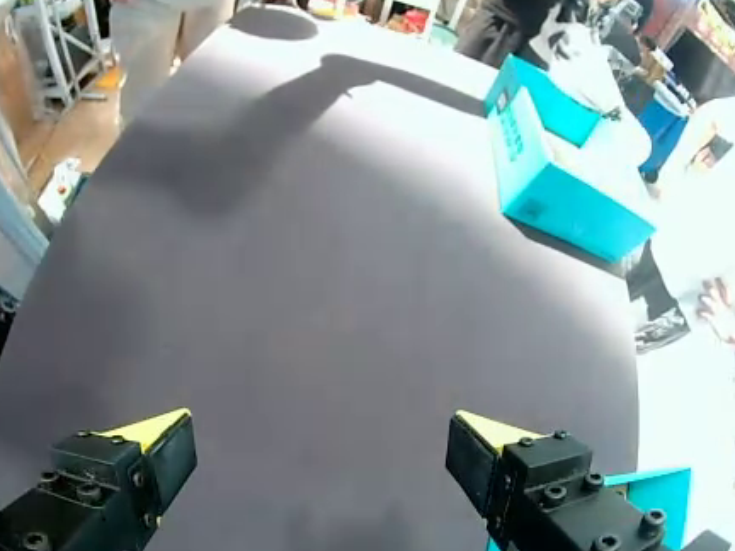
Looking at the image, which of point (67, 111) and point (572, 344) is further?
point (67, 111)

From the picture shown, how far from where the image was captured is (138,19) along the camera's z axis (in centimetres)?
63.8

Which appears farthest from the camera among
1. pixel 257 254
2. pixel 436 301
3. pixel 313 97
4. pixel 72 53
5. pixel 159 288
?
pixel 72 53

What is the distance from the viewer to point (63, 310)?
1.035 ft

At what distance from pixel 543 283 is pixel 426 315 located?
23.1cm

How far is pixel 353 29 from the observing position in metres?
0.777

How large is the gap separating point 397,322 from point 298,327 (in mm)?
119

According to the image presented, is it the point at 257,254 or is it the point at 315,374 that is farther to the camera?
the point at 257,254

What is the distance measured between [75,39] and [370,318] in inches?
86.67

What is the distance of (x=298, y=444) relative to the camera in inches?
13.25

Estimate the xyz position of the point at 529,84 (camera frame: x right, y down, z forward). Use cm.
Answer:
(38.3, -43.4, 67.6)

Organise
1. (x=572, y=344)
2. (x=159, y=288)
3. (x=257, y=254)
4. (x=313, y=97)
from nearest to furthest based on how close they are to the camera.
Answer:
(x=159, y=288)
(x=257, y=254)
(x=572, y=344)
(x=313, y=97)

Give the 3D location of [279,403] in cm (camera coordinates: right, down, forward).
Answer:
(-9.0, 13.5, 35.1)

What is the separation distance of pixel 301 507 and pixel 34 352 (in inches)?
14.26

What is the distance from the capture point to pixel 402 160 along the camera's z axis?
0.563 meters

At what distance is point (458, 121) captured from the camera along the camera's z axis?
2.193ft

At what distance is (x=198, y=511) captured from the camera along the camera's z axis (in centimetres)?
27.4

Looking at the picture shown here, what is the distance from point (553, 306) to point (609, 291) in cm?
18.7

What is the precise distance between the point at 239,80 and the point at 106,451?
26.64 inches

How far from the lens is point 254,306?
0.390m

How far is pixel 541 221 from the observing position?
0.560 metres

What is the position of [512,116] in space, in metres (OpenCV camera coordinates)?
(0.276, -0.292, 0.580)

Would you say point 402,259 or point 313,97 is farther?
point 313,97
